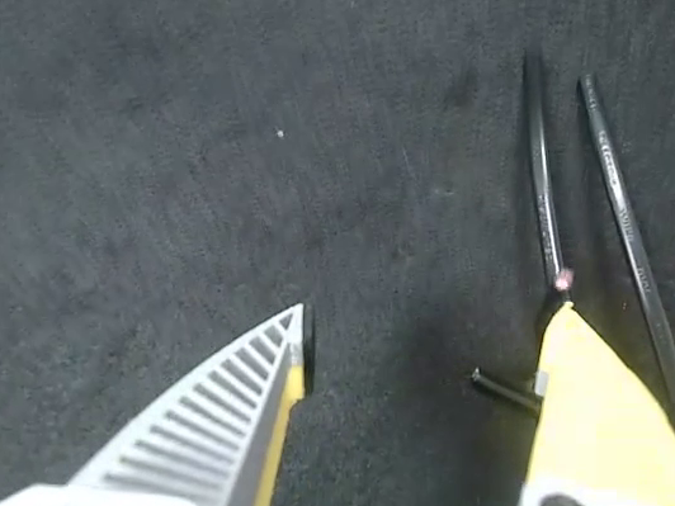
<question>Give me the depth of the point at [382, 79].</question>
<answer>Roughly 18 cm.</answer>
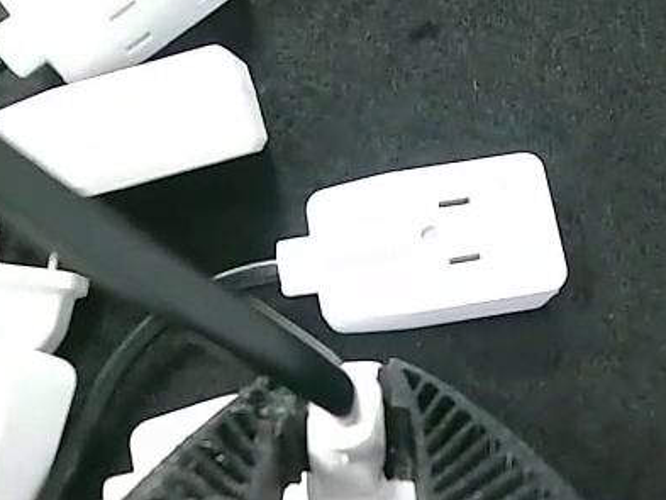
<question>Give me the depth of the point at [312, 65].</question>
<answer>Roughly 19 cm.</answer>
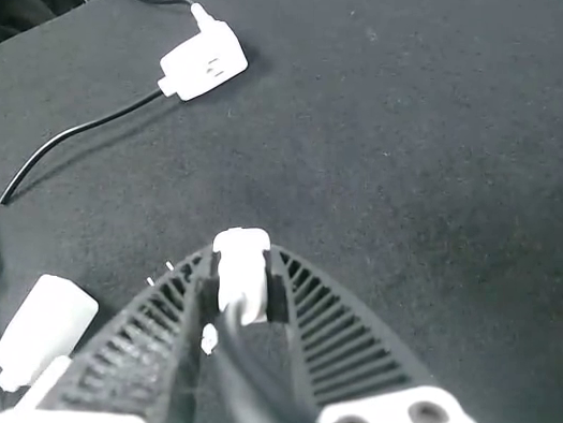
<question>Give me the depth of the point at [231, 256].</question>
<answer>Roughly 13 cm.</answer>
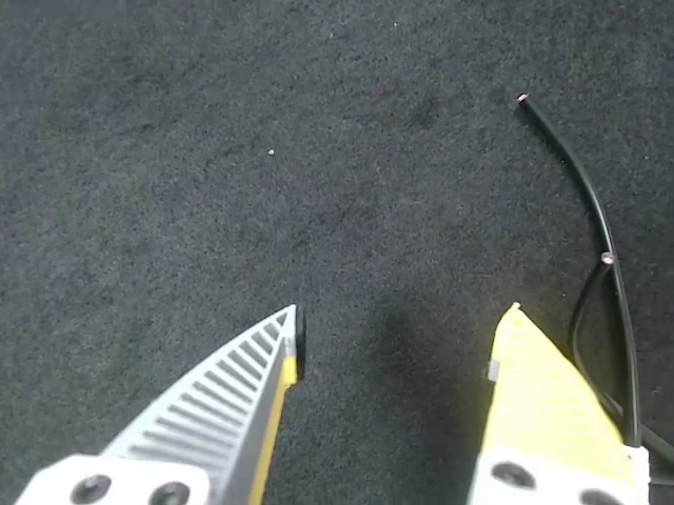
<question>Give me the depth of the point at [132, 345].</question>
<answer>Roughly 17 cm.</answer>
